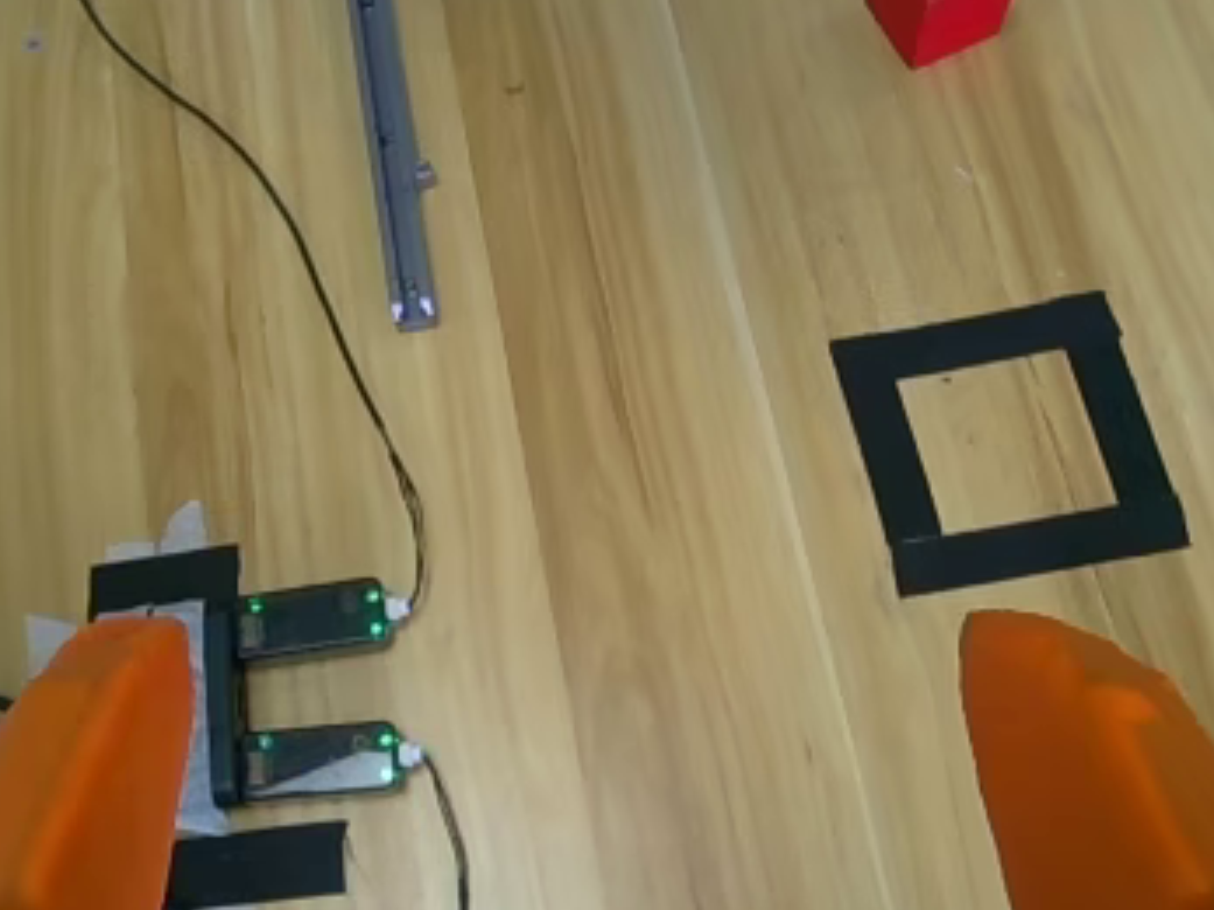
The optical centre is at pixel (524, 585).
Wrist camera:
What is the position of the black tape square expressed in the camera frame? Axes: x forward, y right, z down. Answer in metres.

(0.501, 0.201, -0.095)

